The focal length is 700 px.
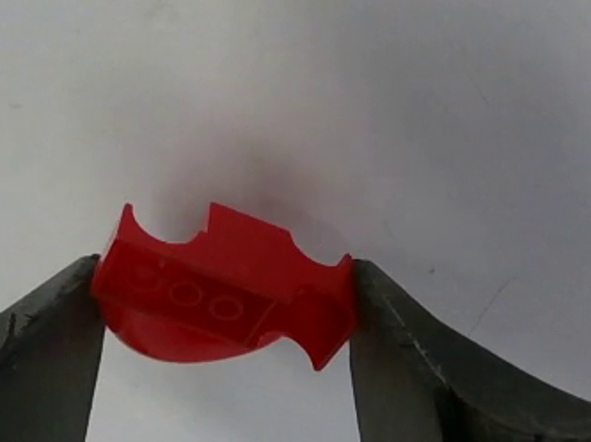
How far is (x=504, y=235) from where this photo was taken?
0.164 meters

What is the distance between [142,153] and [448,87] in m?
0.068

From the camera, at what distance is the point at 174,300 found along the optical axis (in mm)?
125

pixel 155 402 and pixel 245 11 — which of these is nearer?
pixel 245 11

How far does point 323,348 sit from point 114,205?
0.063m

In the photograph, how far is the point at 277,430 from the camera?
207 mm

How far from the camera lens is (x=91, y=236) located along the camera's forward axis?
17.0 cm

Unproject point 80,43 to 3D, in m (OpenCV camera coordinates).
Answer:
(-0.045, -0.037, 0.142)

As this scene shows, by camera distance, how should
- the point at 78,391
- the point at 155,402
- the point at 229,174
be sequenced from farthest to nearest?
1. the point at 155,402
2. the point at 229,174
3. the point at 78,391

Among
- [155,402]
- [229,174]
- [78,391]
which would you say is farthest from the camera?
[155,402]

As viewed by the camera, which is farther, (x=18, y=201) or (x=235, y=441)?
(x=235, y=441)

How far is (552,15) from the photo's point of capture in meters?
0.135

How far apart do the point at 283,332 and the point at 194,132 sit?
1.93 inches

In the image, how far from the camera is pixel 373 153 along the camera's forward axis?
15.4cm

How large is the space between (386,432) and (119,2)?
9.4cm

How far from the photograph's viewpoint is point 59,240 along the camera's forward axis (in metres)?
0.171

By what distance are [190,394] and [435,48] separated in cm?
11.9

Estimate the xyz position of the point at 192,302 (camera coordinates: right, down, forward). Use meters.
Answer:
(-0.019, 0.015, 0.125)

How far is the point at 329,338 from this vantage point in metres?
0.135

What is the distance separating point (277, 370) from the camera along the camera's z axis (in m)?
0.193

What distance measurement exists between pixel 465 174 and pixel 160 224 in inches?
2.82

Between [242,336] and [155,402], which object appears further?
[155,402]

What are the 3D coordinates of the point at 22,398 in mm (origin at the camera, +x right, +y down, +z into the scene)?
(-38, 25, 95)
